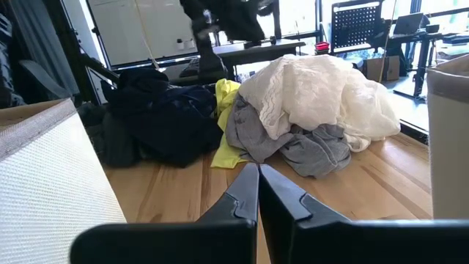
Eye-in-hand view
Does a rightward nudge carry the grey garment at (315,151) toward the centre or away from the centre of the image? Away from the centre.
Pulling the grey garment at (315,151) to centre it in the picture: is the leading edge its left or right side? Left.
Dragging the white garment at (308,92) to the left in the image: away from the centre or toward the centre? Toward the centre.
